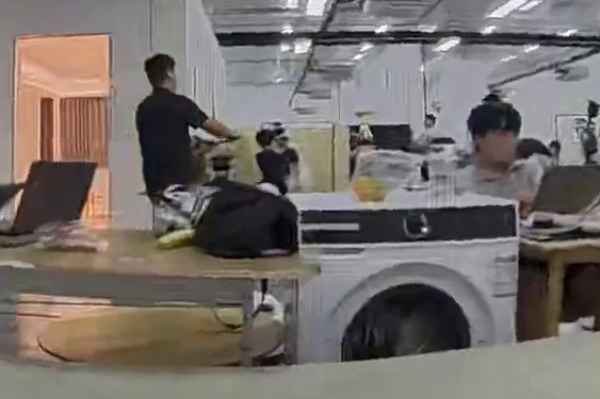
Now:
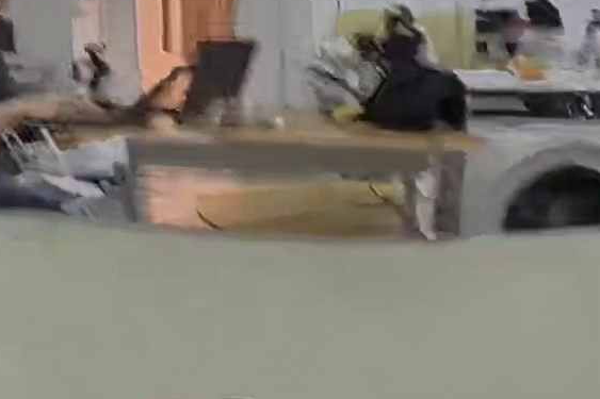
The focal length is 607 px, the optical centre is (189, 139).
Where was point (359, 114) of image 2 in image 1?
[188, 238]
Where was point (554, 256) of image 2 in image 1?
[377, 382]
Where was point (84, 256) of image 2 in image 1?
out of view
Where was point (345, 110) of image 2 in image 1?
[176, 233]
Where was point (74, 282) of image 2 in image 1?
out of view
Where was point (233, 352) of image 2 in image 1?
out of view
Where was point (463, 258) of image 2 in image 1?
[276, 387]
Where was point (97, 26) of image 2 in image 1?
out of view
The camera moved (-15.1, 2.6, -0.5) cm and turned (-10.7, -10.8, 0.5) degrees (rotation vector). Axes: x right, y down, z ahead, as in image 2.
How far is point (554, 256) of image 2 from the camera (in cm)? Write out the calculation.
Match in image 1: (377, 382)
Lens distortion: too large to triangulate
Depth by eye ~ 98.2 cm
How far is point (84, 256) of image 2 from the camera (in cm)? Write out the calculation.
Match in image 1: out of view, so can't triangulate
Depth by eye ~ 107.5 cm
